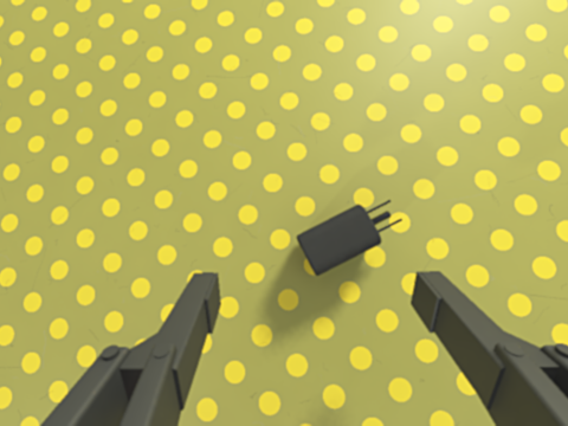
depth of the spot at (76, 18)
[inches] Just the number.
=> 9.3
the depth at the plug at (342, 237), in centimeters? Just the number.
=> 15.8
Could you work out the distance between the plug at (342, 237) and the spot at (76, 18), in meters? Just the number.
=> 0.287
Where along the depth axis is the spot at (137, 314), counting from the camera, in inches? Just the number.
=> 7.5
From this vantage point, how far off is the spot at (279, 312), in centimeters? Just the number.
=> 18.5
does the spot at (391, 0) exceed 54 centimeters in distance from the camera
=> No.
